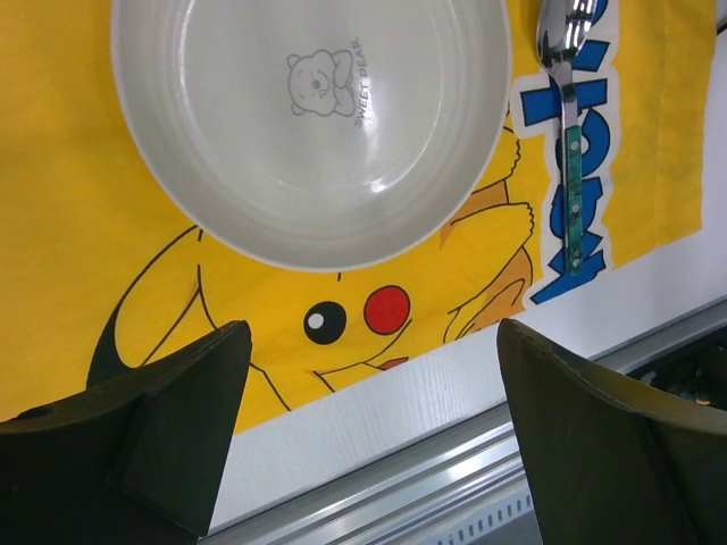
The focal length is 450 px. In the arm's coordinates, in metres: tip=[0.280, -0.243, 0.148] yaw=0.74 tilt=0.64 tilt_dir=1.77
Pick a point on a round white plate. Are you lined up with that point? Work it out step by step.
Round white plate: at (312, 114)
Where the gripper would land if lowered straight down: (302, 245)
Gap right in the image ~ 0.012 m
Gap up in the image ~ 0.071 m
Image right, in the arm's axes = (cos(yaw), sin(yaw)) = (cos(0.74), sin(0.74)) = (0.738, 0.674)
Image up, in the arm's axes = (-sin(yaw), cos(yaw)) = (-0.674, 0.738)
Move = gap right * image right + gap up * image up = 0.012 * (0.738, 0.674) + 0.071 * (-0.674, 0.738) = (-0.039, 0.060) m
Target = tip + move = (0.280, -0.243) + (-0.039, 0.060) = (0.241, -0.183) m
Length of the move = sqrt((-0.039)**2 + 0.060**2) = 0.072 m
Lined up (within 0.02 m)? 0.072 >= 0.02, so no
